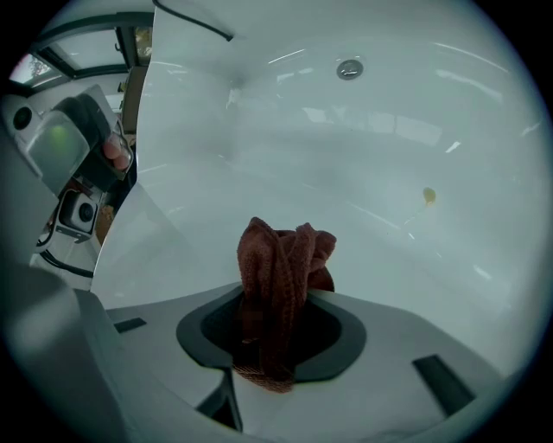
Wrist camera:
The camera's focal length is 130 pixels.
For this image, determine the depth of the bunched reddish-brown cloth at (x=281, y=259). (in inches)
about 3.2 inches

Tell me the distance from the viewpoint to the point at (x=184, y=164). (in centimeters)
about 51.0 centimeters

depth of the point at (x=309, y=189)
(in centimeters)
about 30.4 centimeters

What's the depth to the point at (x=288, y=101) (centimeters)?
about 31.8 centimeters

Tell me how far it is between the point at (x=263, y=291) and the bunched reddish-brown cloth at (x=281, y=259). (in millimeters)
about 24 millimeters

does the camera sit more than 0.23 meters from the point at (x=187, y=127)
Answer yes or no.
yes

